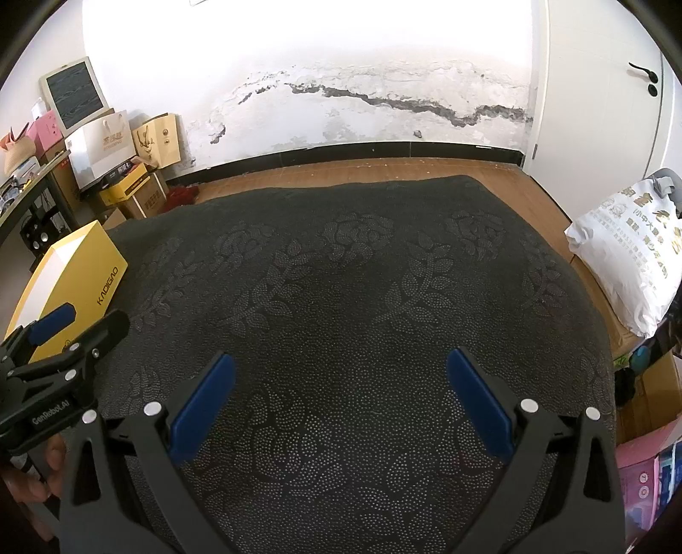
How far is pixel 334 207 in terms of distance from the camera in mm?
379

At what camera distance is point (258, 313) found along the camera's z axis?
10.52 inches

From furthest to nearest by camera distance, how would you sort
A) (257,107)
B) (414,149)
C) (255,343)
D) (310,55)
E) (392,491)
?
(414,149) > (257,107) > (310,55) > (255,343) > (392,491)

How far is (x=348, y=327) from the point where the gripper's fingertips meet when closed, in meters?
0.119

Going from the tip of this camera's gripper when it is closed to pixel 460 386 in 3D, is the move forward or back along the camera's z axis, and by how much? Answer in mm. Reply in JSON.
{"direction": "back", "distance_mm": 33}

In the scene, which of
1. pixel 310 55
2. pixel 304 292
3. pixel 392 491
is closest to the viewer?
pixel 392 491

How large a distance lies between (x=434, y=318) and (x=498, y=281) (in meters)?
0.099

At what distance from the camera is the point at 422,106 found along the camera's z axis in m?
1.211

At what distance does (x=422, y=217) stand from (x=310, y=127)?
4.273 ft

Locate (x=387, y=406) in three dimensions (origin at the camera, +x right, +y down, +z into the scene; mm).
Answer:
(37, 103, 193)

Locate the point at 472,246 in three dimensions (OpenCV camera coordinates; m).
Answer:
(0.166, -0.041, 0.301)

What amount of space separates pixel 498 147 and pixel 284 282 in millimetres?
1734

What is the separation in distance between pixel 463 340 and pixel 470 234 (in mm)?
161

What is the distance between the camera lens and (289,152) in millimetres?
1444

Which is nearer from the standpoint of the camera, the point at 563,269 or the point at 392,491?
the point at 392,491

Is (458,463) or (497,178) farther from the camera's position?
(497,178)

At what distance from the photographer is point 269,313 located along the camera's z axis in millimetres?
267

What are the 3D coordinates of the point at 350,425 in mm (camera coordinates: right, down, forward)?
(7, 116, 186)

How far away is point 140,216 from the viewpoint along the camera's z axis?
1.154 m

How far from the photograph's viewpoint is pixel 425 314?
0.247m

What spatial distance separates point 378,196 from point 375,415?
0.312 m

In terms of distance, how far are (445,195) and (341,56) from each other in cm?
123.2

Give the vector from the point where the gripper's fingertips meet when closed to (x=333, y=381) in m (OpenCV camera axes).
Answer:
(-0.008, 0.051, 0.084)

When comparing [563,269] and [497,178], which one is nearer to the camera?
[563,269]

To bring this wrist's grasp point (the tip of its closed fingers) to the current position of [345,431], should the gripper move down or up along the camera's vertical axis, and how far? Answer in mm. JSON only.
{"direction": "down", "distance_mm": 84}

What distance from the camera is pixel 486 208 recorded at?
13.96 inches

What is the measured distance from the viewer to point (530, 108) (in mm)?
1043
